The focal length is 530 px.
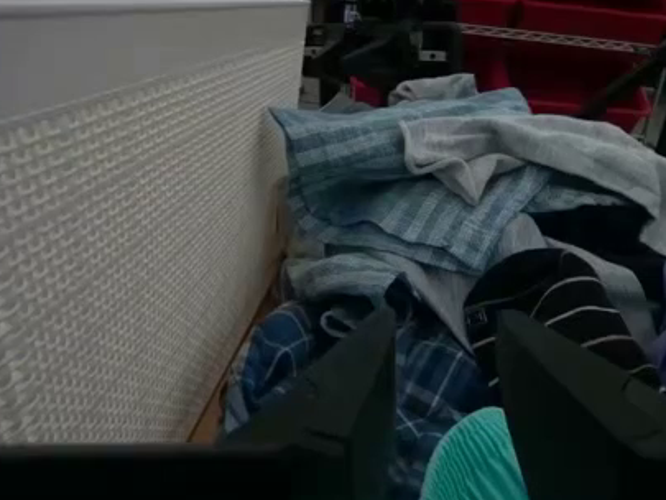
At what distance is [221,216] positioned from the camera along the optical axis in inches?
10.84

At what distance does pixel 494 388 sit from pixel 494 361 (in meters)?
0.014

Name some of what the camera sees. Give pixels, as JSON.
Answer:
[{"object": "turquoise shirt", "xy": [471, 472]}, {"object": "white bin", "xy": [51, 204]}]

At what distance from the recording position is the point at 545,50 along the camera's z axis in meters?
1.781

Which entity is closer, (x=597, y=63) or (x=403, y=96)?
(x=403, y=96)

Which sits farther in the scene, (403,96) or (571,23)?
(571,23)

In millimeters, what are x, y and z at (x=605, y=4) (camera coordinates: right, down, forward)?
(864, -782, 1574)

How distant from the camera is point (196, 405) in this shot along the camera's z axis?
0.282m

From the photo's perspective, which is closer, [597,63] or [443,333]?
[443,333]

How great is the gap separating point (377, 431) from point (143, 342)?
160 mm

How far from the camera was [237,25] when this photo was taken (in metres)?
0.251

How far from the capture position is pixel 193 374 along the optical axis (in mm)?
269

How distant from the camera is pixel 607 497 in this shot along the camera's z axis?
0.195 feet

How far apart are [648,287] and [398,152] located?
172mm

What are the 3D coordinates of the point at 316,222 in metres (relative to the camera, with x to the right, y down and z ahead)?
(-0.009, -0.017, 0.343)

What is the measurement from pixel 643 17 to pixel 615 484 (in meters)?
1.860

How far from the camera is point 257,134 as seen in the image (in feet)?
1.023

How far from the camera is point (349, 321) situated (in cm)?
29.6
